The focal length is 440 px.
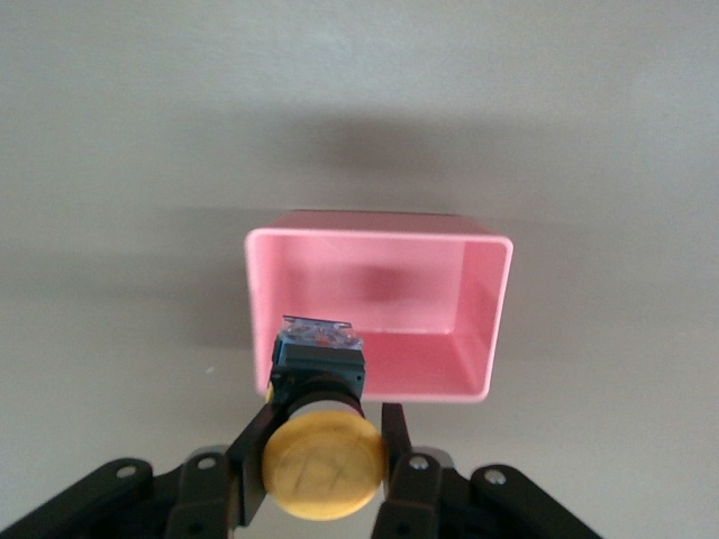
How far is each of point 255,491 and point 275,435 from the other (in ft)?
0.054

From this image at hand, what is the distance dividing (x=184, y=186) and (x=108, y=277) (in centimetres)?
9.4

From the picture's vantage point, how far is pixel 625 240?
12.27 inches

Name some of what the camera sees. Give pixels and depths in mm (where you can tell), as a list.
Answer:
- yellow button (324,463): 126 mm
- pink bin (382,241)

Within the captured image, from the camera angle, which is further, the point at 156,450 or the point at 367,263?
the point at 156,450

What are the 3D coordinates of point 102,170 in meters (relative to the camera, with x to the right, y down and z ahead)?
(-0.174, -0.068, 0.289)

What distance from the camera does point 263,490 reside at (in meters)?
0.132

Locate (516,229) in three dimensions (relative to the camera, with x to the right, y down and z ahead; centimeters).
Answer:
(10.9, -3.0, 30.8)

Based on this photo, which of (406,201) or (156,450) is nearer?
(406,201)

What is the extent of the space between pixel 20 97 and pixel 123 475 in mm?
278

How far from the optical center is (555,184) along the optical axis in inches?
11.66

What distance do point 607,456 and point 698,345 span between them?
0.125 m

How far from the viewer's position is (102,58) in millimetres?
264

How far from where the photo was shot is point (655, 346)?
1.132 ft

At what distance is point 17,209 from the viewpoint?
29.8 centimetres

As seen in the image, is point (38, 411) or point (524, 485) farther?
point (38, 411)

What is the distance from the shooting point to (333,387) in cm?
15.4

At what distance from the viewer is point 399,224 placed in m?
0.265
